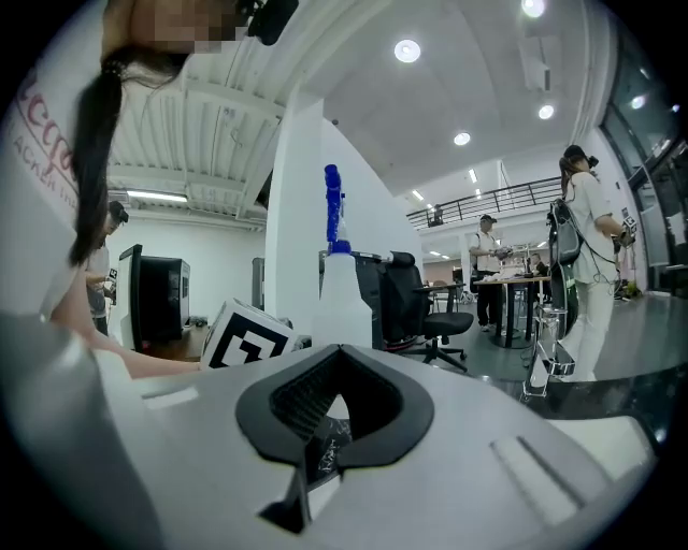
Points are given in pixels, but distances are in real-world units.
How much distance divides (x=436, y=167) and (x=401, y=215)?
3438 millimetres

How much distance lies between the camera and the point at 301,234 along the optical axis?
77.7 cm

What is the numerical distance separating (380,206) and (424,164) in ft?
13.502

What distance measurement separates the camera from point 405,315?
128.4 centimetres

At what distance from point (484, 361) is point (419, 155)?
6.238m

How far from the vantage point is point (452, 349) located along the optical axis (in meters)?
1.294

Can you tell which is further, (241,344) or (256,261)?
(256,261)

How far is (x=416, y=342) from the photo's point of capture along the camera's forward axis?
1.716 m

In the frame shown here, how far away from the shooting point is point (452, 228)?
453.8cm

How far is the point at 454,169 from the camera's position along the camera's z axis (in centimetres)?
441.1

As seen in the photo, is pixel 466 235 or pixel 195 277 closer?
pixel 195 277

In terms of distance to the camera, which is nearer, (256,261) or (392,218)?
(256,261)

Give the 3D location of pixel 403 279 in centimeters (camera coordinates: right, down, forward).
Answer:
(54.3, 6.9, 143.3)

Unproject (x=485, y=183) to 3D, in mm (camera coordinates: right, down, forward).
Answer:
(5133, -3249, 4351)

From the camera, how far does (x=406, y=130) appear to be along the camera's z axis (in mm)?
3727

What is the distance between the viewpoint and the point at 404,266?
1.542m

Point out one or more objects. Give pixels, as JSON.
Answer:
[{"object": "bottle", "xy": [342, 288]}]

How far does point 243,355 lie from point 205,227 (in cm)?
449.5
